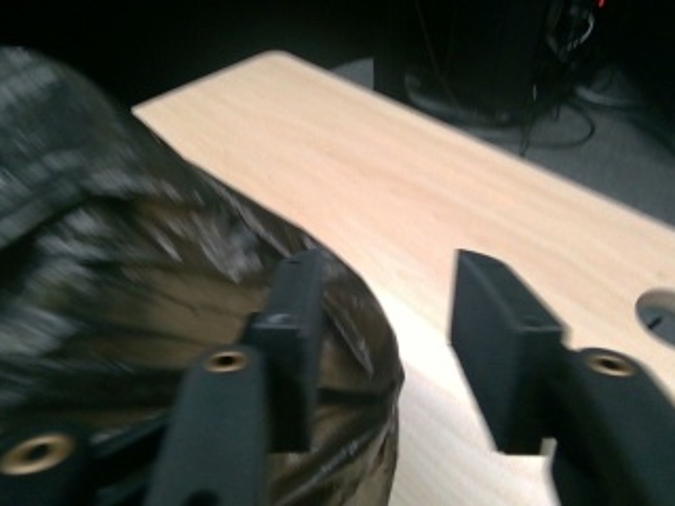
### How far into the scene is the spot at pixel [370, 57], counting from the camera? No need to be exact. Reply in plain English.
Somewhere near 61 inches.

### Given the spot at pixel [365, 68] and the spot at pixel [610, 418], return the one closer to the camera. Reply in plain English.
That would be the spot at pixel [610, 418].

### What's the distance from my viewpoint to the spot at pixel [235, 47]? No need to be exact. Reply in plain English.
48 inches.

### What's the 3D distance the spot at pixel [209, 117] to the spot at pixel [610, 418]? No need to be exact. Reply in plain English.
About 20 inches.

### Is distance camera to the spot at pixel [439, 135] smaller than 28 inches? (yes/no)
Yes.

